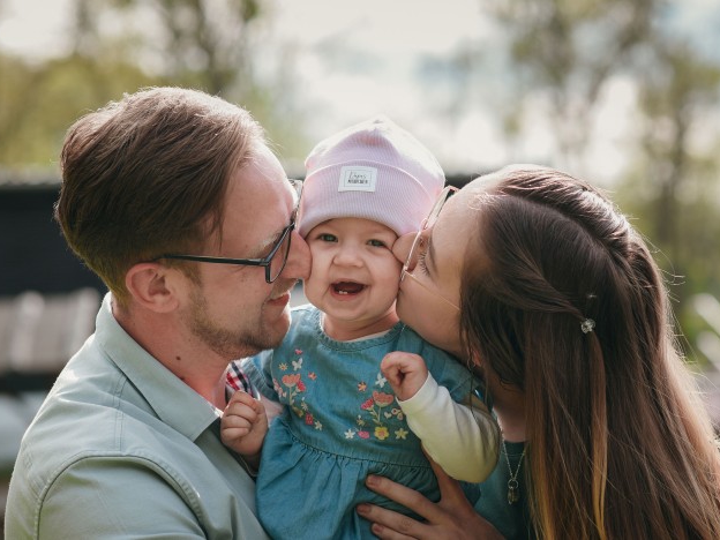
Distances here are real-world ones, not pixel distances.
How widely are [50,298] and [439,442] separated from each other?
6.11 metres

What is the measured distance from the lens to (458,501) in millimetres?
2345

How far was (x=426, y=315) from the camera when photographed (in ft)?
7.53

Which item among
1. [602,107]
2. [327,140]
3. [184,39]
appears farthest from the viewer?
[602,107]

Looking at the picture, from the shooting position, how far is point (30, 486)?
201 cm

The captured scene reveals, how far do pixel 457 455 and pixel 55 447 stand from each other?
0.83m

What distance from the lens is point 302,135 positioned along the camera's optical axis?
13.6 m

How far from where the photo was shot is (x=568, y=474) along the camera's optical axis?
6.95 feet

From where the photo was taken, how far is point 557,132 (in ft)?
52.4

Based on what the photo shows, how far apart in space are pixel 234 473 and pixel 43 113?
12690 mm

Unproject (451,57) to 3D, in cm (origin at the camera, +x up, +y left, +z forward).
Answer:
(331, -143, 1572)

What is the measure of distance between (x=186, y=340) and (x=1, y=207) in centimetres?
631

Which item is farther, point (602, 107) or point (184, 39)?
point (602, 107)

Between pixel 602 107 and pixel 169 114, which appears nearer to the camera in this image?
pixel 169 114

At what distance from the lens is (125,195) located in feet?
7.39

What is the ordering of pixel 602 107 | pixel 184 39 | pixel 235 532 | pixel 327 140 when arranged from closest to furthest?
pixel 235 532 → pixel 327 140 → pixel 184 39 → pixel 602 107

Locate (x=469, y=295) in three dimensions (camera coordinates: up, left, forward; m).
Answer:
(-0.06, -0.24, 2.19)

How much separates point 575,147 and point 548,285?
46.9ft

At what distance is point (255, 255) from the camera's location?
7.92 ft

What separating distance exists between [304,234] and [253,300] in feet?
0.66

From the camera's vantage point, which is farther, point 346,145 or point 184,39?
point 184,39

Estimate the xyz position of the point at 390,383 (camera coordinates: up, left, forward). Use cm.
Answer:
(-25, -7, 225)

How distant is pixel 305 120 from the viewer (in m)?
13.7
